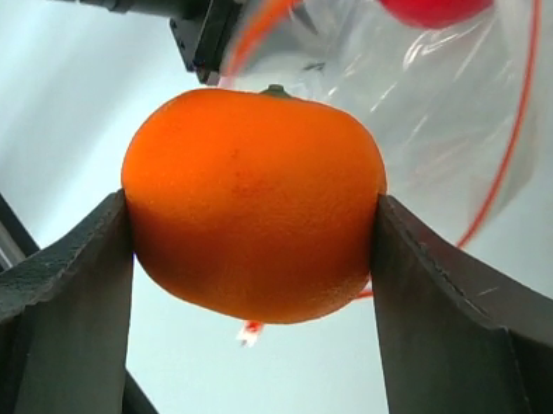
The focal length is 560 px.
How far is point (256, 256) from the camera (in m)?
0.129
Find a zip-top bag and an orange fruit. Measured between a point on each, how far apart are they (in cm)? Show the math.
Zip-top bag: pixel (418, 93), depth ≈ 34.7 cm
Orange fruit: pixel (253, 177), depth ≈ 12.7 cm
Difference in the image plane ≈ 11.8 cm
Depth difference = 34.7 − 12.7 = 22.0 cm
Total distance = √(difference in the image plane² + depth difference²) = √(11.8² + 22.0²) = 25.0 cm
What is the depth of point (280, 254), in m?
0.129
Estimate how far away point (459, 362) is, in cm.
8.1
